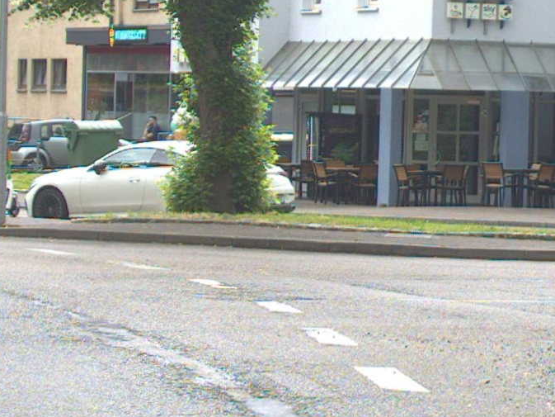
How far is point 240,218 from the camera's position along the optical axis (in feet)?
121

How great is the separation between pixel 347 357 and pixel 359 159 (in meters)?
43.0

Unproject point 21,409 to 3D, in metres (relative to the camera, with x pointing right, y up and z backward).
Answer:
(-1.28, -0.99, -14.18)

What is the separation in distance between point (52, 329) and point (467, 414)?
5528 millimetres

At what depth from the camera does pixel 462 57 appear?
56.2 metres

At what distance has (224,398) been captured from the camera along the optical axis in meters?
14.9

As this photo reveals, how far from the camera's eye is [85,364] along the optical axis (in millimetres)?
16795

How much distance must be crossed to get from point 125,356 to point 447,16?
39.7 m

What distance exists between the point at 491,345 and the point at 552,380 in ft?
8.28

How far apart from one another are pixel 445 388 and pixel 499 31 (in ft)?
136

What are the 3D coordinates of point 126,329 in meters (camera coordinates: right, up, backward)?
(-1.03, -0.82, -19.46)

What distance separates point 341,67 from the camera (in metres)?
60.1

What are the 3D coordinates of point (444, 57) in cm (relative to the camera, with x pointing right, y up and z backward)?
(332, 298, -5603)

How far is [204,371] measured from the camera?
16446 millimetres

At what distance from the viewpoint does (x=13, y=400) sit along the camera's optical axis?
1472 centimetres

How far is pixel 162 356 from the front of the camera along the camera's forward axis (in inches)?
690

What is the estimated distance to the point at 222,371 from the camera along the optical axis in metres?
16.5
